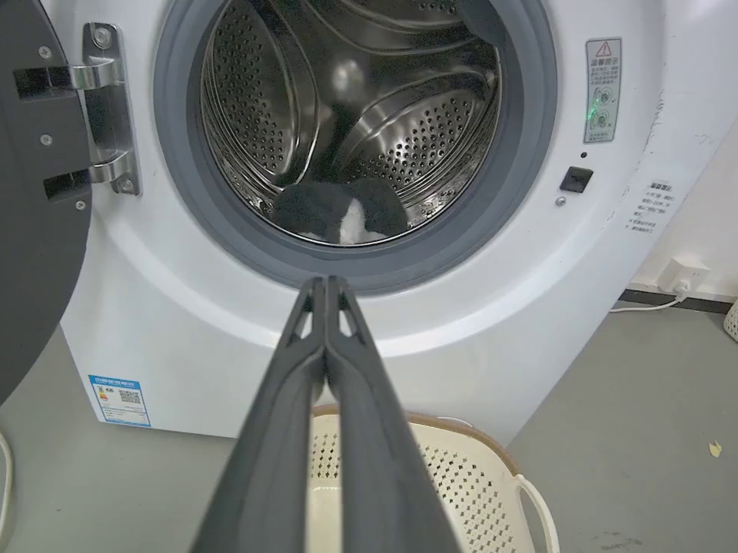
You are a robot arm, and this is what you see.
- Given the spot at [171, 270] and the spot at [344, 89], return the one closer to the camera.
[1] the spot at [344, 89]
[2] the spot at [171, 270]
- 2
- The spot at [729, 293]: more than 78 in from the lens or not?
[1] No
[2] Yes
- 1
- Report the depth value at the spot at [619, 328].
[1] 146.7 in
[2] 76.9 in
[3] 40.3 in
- 3
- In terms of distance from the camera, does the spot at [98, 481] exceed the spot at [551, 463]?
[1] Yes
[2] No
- 2
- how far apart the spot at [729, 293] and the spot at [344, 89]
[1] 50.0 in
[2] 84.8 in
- 1
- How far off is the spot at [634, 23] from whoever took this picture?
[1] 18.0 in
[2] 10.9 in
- 2
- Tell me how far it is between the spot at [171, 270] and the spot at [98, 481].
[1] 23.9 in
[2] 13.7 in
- 2
